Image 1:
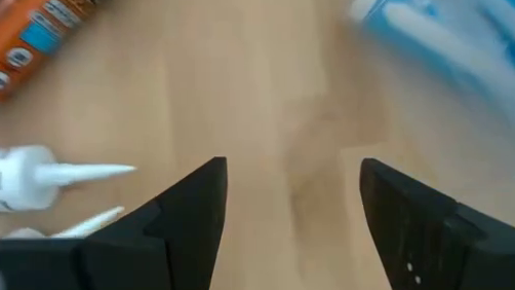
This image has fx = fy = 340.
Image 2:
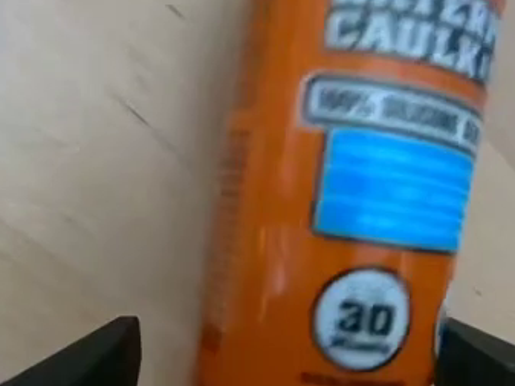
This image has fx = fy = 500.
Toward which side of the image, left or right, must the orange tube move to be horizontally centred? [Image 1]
right
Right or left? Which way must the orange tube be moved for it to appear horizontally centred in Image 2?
left
